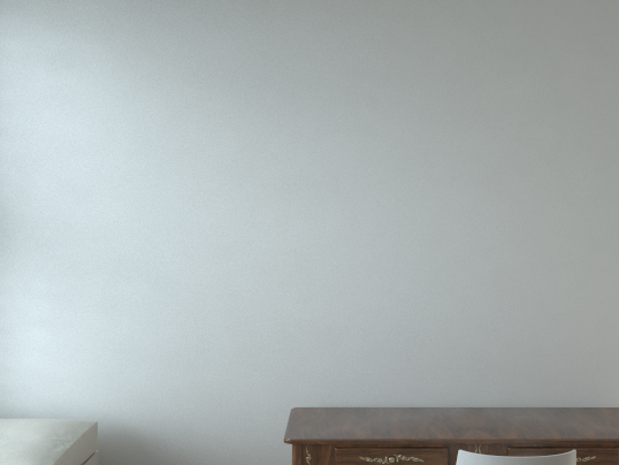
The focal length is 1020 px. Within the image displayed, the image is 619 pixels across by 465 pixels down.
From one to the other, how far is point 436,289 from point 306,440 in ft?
3.16

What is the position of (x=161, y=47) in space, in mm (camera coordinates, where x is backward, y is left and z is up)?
(-4361, 620, 779)

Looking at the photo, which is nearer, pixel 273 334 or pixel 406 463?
pixel 406 463

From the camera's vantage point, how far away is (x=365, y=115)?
434cm

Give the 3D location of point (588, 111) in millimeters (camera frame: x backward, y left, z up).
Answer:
(-4305, -1200, 523)

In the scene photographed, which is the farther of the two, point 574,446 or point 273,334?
point 273,334

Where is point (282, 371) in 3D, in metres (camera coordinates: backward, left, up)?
(-4.41, 0.11, -0.59)

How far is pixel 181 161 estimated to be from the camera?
14.4 feet

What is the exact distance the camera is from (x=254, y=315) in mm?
4398

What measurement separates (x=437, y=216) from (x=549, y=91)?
0.72 m

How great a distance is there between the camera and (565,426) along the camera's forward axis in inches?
155

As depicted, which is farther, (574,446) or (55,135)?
(55,135)

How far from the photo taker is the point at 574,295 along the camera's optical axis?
435 cm

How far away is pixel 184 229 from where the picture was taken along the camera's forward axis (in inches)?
173

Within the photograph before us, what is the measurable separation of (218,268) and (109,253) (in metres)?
0.46

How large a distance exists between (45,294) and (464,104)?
195cm

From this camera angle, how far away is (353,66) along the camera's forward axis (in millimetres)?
4333

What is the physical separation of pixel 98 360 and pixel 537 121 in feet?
7.01

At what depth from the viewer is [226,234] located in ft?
14.4

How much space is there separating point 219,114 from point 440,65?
0.96 m

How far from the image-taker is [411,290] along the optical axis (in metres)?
4.37
